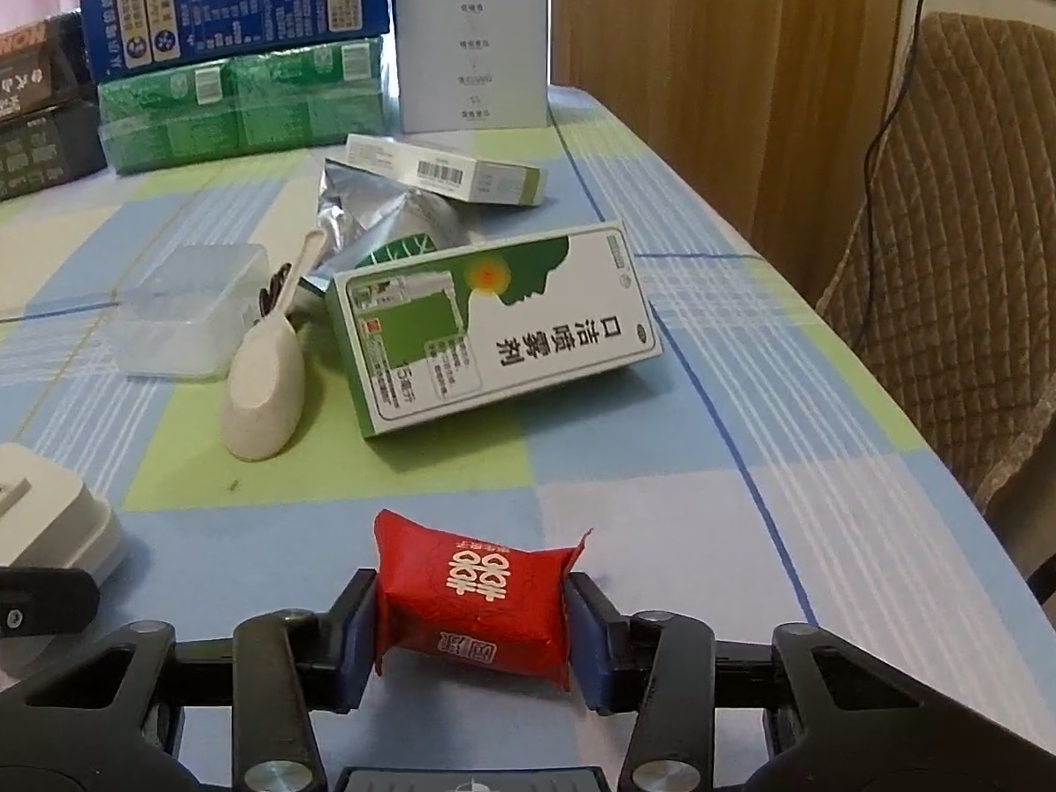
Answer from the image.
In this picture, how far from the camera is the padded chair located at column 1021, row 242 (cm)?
approx. 47.0 cm
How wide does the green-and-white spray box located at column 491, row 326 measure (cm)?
approx. 5.5 cm
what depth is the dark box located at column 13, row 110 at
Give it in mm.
approx. 455 mm
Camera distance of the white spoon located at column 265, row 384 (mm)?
approx. 235 mm
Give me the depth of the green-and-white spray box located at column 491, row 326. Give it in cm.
approx. 22.5 cm
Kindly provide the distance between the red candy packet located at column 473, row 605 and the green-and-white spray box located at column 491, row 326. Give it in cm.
approx. 12.0 cm
